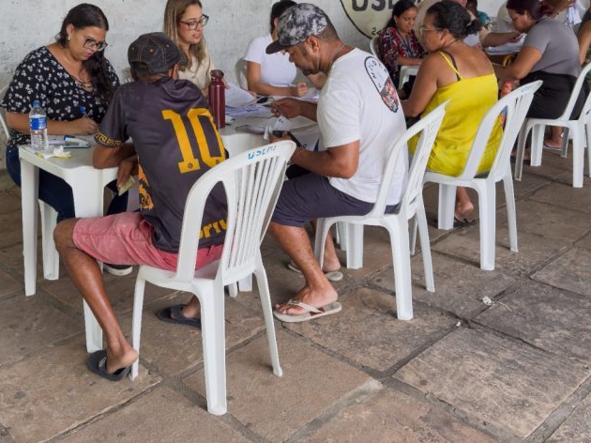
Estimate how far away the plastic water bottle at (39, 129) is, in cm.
250.0
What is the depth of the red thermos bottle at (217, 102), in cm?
285.2
